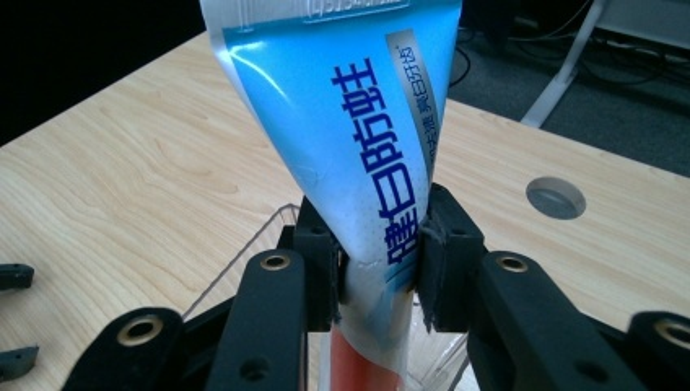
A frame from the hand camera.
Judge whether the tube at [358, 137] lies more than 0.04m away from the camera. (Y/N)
Y.
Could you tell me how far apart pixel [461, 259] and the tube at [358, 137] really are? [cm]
Best guess: 3.4cm.
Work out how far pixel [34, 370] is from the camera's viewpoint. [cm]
I'd estimate 25.3cm.
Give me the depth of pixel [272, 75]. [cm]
It's roughly 6.7cm from the lens.
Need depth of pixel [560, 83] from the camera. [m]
The depth is 1.413m.
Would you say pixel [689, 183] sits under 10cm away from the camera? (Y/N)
N.
